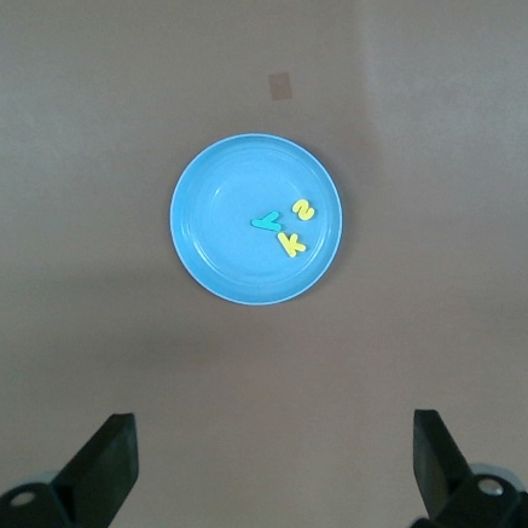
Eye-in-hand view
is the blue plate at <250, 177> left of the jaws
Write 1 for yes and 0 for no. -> 1
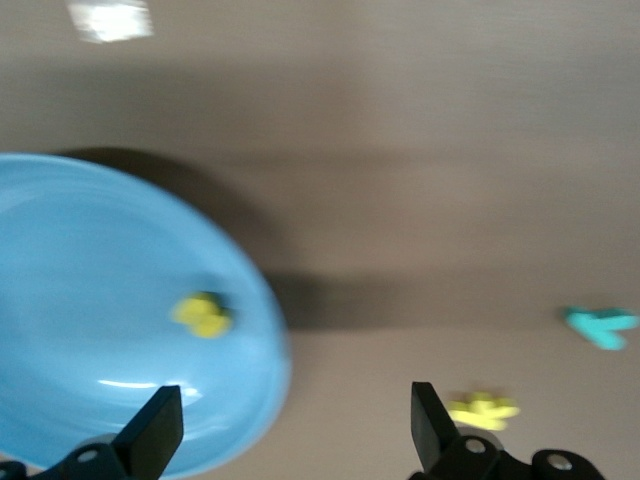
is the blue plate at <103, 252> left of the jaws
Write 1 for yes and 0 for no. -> 1
